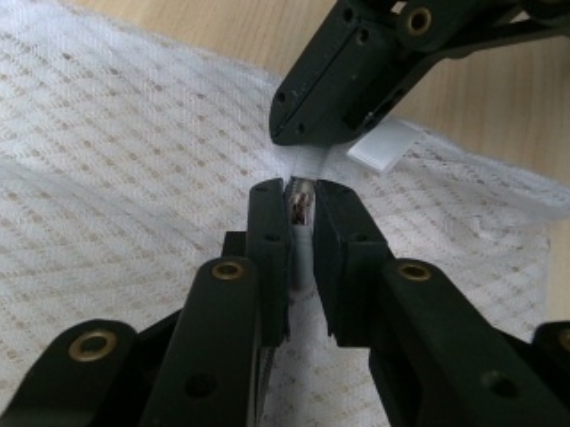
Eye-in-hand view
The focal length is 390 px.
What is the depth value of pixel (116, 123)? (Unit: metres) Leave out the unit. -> 0.112
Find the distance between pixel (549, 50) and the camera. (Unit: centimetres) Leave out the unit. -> 15.7
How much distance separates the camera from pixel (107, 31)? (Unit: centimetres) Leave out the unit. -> 11.5
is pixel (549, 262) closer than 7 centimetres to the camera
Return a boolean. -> false
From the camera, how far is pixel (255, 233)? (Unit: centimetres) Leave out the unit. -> 6.7
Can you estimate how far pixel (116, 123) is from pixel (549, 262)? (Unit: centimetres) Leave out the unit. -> 13.9
